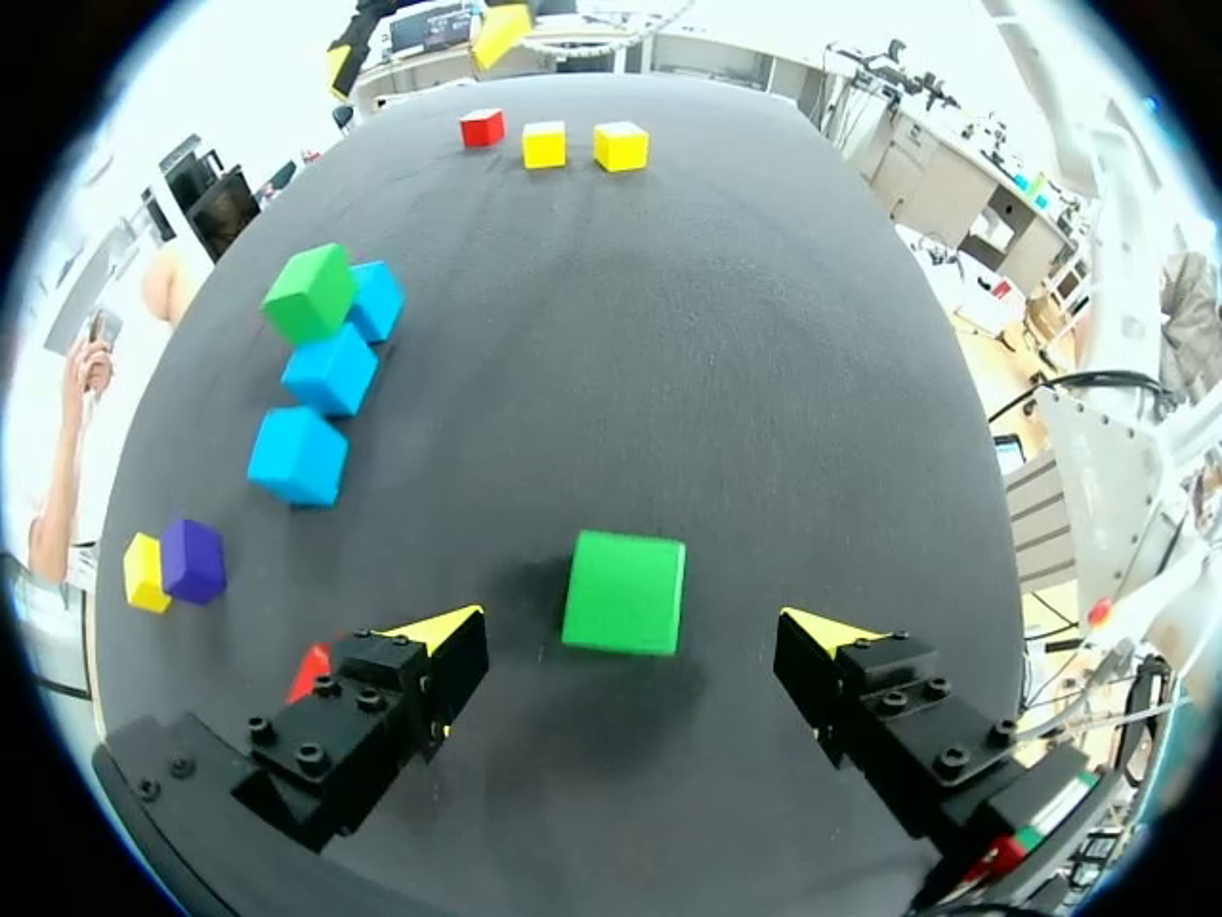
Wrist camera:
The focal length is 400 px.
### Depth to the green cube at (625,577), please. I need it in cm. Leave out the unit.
10.3

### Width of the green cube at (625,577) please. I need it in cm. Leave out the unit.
2.9

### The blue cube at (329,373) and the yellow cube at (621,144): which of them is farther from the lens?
yellow cube

